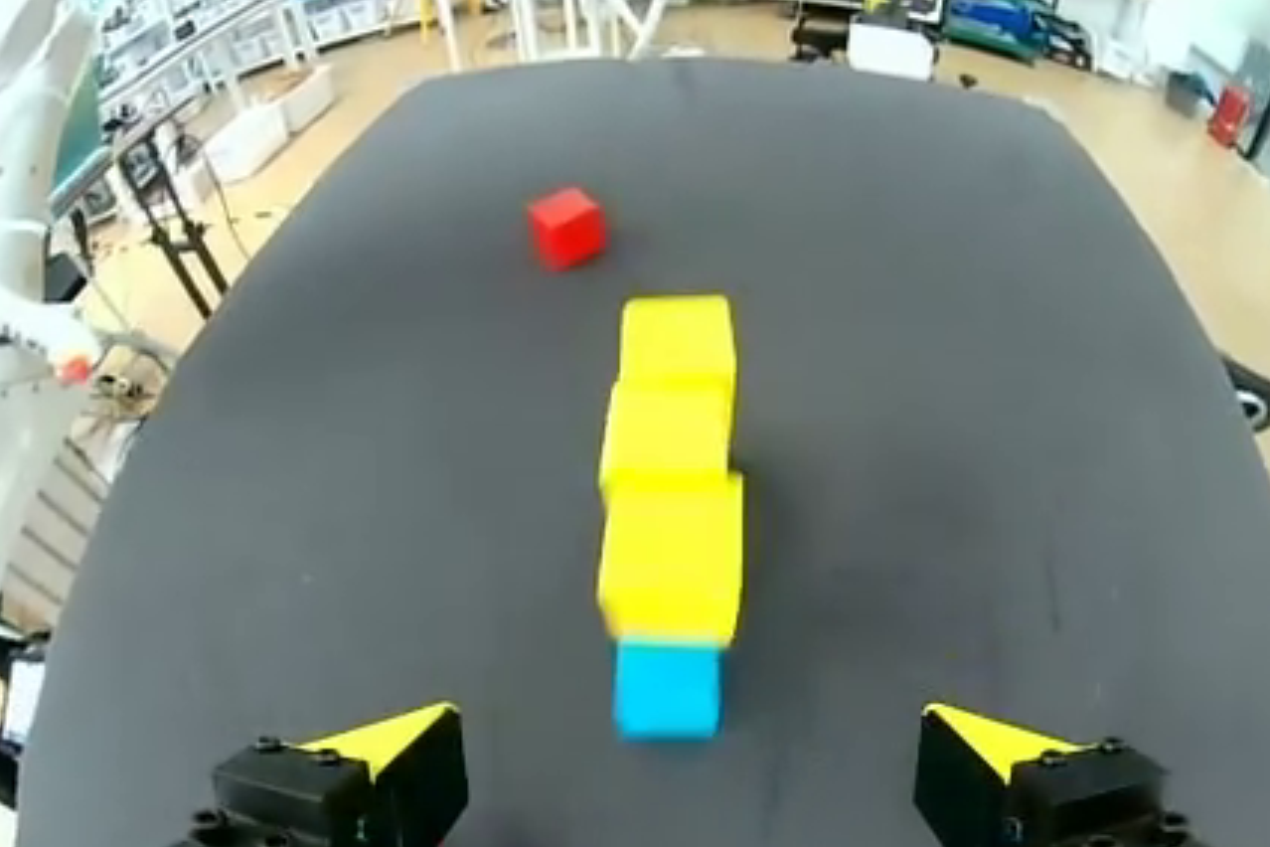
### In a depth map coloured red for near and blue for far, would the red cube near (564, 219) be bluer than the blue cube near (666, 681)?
yes

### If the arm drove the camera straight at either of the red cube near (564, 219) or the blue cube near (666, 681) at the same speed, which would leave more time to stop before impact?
the red cube

